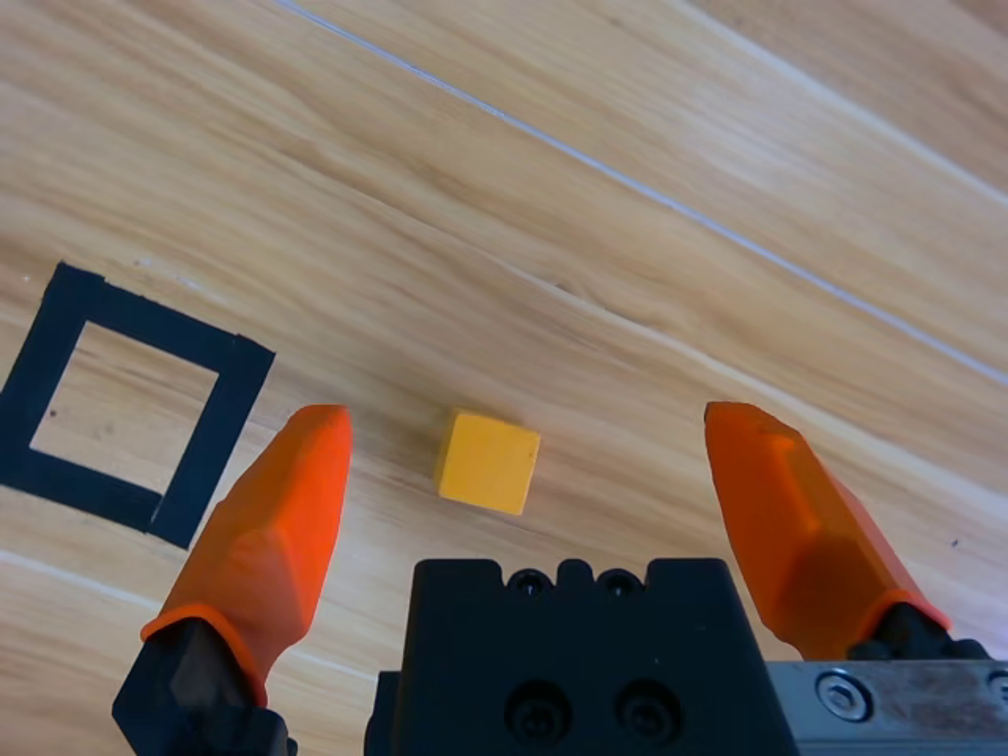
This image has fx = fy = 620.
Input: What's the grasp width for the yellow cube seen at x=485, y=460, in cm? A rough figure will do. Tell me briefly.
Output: Side to side, the width of the yellow cube seen at x=485, y=460 is about 4 cm.
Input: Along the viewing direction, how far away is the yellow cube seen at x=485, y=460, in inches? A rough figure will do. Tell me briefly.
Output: The depth of the yellow cube seen at x=485, y=460 is 11 in.
